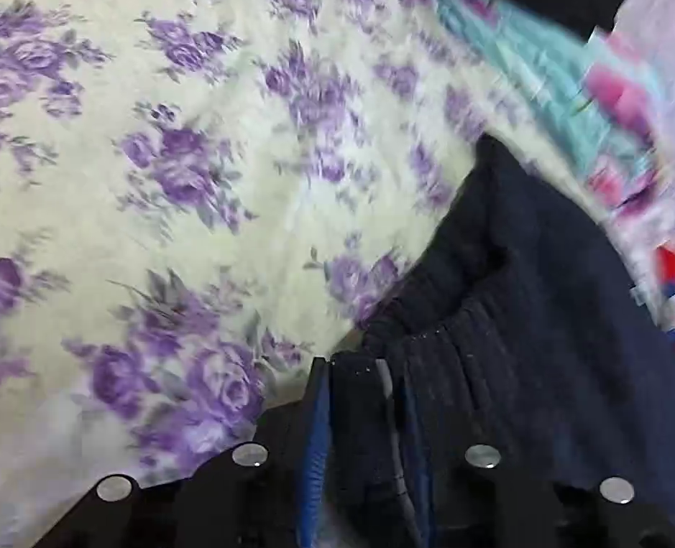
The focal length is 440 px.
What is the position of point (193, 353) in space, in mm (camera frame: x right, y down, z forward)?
(-44, 24, 130)

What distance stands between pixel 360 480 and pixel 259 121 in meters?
0.16

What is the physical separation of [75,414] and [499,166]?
0.29 meters

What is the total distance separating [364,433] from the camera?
127 millimetres

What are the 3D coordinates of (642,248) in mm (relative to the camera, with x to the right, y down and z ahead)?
(401, -31, 484)

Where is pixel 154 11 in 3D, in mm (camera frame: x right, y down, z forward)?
(-99, -137, 190)

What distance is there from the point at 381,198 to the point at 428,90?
13.8cm

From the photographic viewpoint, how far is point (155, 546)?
0.07m

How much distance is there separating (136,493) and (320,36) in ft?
0.89

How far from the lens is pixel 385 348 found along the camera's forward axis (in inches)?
6.62

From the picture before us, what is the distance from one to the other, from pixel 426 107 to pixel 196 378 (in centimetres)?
24.4

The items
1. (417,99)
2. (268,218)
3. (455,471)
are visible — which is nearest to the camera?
(455,471)

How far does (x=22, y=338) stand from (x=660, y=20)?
0.91m

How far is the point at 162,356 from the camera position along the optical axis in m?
0.12

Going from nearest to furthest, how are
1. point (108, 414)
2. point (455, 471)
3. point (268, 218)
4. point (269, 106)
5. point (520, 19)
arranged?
1. point (455, 471)
2. point (108, 414)
3. point (268, 218)
4. point (269, 106)
5. point (520, 19)

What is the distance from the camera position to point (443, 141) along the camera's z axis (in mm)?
283

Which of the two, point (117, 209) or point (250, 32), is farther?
point (250, 32)

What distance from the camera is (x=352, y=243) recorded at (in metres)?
0.20

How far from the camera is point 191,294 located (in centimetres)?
13.8

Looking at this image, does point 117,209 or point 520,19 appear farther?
point 520,19

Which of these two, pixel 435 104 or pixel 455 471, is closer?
pixel 455 471

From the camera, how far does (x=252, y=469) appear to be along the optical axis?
0.248 ft

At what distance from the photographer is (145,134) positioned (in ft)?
0.52
